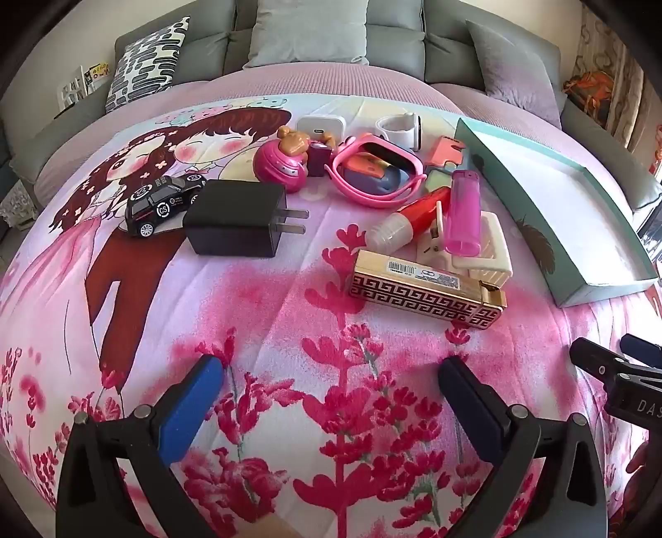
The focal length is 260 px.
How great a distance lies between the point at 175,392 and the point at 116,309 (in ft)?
0.286

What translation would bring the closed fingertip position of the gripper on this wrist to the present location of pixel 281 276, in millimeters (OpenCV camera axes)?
(-25, -39, 1)

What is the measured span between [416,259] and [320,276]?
0.058 m

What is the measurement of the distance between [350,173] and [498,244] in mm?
107

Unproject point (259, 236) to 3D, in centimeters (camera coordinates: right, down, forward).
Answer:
(-3.6, -2.5, 12.6)

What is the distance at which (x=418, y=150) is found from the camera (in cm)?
22.0

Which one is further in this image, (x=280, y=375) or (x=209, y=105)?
(x=209, y=105)

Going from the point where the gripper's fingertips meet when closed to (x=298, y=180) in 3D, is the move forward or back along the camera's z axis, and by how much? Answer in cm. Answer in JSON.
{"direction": "forward", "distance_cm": 3.2}

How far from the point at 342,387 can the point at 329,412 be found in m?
0.012

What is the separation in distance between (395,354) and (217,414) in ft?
0.274

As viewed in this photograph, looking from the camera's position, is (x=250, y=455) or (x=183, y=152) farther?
(x=183, y=152)

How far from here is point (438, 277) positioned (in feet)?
0.374

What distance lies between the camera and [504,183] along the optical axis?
0.169 meters

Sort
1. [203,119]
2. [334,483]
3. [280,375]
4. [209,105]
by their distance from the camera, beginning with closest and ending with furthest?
1. [334,483]
2. [280,375]
3. [203,119]
4. [209,105]

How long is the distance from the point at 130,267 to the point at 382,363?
165mm

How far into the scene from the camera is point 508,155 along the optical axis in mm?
238

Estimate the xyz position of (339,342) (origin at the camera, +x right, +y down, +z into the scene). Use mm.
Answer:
(4, 26, 113)

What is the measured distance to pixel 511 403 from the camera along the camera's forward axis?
0.305 feet

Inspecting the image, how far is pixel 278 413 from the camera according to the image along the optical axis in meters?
0.094

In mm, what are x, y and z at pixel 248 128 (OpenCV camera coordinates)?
(-91, -176, 236)

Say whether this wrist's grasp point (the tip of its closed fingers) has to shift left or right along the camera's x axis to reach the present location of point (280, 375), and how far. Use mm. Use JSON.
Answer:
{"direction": "left", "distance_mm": 21}

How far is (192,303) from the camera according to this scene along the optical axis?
0.120 m

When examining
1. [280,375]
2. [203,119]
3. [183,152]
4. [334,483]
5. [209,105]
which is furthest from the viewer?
[209,105]

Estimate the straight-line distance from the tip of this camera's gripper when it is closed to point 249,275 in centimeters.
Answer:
5.9

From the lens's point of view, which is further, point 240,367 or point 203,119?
point 203,119

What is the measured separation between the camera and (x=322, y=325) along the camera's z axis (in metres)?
0.117

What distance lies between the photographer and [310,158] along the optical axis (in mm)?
175
